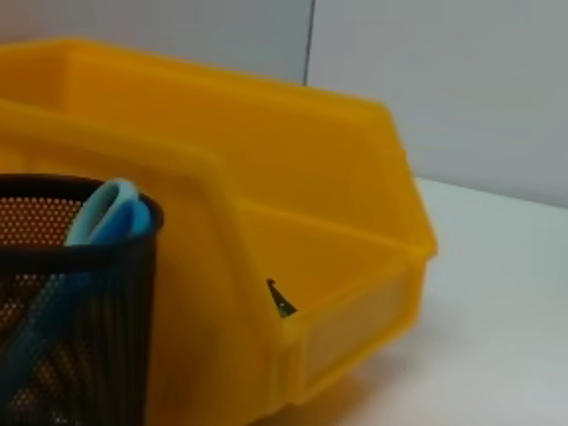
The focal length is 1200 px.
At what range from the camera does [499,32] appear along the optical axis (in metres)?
0.860

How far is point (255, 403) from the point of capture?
0.452 m

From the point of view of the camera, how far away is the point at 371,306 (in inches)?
19.84

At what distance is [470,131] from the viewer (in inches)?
34.94

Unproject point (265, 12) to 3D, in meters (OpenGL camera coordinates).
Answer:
(-0.014, 0.141, -0.842)

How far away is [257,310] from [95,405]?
0.219 feet

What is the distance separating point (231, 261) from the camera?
43.8 cm

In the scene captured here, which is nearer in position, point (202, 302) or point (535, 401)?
point (202, 302)

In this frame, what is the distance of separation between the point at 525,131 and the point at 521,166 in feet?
0.089

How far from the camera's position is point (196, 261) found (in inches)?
17.59

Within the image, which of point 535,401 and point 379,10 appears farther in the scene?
point 379,10

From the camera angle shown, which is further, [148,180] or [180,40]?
[180,40]

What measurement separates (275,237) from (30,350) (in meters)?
0.206

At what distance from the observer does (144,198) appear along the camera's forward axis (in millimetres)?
428

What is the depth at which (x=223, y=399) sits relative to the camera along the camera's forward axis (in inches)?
18.14

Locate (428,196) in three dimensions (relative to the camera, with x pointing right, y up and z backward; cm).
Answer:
(10.5, 1.2, -86.6)

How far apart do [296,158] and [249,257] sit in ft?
0.457
